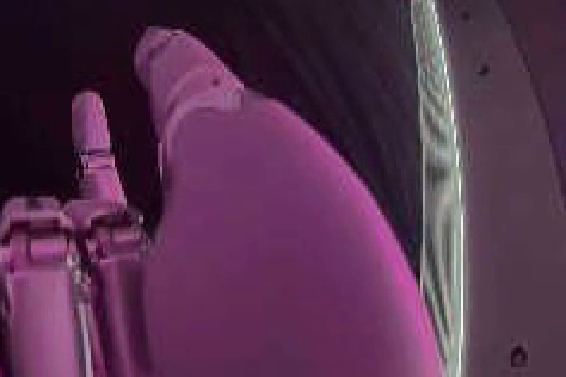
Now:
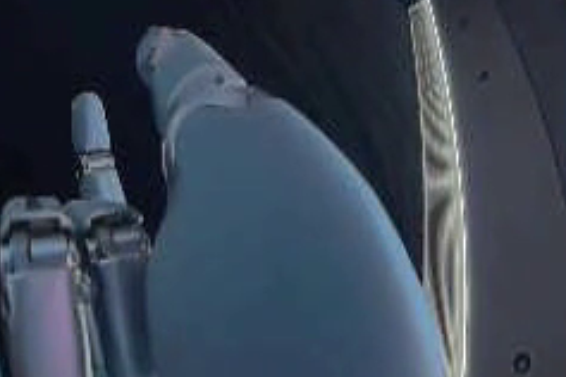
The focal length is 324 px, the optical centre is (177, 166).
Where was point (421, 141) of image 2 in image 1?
[421, 137]
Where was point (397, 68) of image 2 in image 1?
[398, 62]
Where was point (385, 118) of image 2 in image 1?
[386, 111]
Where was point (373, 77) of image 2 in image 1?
[374, 70]
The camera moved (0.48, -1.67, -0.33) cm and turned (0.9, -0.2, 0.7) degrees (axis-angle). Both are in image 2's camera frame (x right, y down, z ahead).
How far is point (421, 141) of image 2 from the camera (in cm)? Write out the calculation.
Same point in image 1: (421, 137)
Lens distortion: too large to triangulate
Depth by eye ≈ 162.0 cm
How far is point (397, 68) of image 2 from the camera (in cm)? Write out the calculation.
Same point in image 1: (398, 62)
Lens distortion: too large to triangulate
Depth by eye ≈ 167.4 cm
